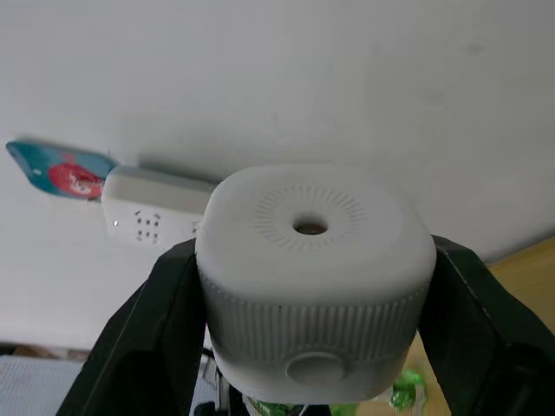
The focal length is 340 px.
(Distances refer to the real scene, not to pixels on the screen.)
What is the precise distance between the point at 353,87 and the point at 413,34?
0.040m

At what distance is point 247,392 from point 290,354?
2.2 cm

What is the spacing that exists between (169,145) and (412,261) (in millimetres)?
210

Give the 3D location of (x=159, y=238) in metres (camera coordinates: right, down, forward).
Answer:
(-0.094, 0.026, 0.269)

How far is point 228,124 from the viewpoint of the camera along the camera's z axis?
0.730ft

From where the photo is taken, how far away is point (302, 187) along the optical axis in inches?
3.86

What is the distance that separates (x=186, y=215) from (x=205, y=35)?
4.80 inches

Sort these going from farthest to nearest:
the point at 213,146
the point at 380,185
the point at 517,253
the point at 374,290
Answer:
the point at 517,253, the point at 213,146, the point at 380,185, the point at 374,290

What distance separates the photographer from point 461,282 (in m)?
0.070

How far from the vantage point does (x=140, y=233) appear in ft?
0.873

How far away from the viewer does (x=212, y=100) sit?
0.209m

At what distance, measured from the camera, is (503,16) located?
0.520 feet

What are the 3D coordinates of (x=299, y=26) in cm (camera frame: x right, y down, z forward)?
(1.1, -9.1, 17.0)

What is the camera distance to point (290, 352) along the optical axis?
7.4cm

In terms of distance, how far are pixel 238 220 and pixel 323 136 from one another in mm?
154

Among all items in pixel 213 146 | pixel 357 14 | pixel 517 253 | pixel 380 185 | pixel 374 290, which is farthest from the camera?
pixel 517 253

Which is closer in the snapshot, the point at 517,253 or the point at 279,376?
the point at 279,376

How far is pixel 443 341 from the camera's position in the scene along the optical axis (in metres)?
0.076

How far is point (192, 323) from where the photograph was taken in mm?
77

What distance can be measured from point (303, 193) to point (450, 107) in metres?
0.155

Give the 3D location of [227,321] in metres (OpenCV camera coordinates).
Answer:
(-0.011, 0.025, 0.074)

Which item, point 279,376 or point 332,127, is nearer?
point 279,376
